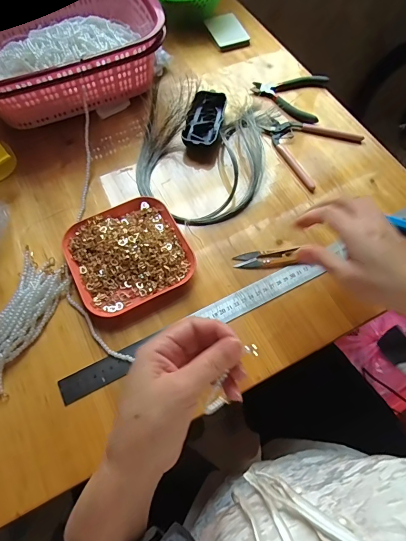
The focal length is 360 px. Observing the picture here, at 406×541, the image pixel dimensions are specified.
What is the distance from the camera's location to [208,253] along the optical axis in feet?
1.54

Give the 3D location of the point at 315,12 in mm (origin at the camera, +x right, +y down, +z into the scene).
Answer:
(346, -792, 1111)

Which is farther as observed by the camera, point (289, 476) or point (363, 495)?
point (289, 476)

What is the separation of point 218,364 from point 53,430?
22.6 cm

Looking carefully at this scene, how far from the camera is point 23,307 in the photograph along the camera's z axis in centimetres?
41.0

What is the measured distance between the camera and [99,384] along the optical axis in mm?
397

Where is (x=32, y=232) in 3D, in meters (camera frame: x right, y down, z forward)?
(-0.229, -0.051, 0.486)

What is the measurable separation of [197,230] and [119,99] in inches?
10.76

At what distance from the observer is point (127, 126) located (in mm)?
577

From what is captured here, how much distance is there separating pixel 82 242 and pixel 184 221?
13.4 centimetres

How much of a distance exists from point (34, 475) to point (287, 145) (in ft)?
1.73

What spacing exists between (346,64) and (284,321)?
1.18 m

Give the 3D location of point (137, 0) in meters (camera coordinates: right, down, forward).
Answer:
(-0.104, -0.430, 0.577)

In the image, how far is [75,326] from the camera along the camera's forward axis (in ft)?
1.40

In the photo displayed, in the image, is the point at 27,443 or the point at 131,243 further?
the point at 131,243

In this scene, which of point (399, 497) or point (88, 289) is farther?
point (88, 289)

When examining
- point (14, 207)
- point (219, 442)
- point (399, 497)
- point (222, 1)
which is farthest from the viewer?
point (219, 442)

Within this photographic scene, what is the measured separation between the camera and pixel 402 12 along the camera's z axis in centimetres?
110.7

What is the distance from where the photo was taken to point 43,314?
16.75 inches

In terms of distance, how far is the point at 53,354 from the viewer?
1.353 feet

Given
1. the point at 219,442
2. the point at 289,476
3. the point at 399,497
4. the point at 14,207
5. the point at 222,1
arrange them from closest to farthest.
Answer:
the point at 399,497 < the point at 289,476 < the point at 14,207 < the point at 222,1 < the point at 219,442

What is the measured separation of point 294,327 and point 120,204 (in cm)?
29.1

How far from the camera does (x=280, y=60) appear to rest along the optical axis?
2.095 ft
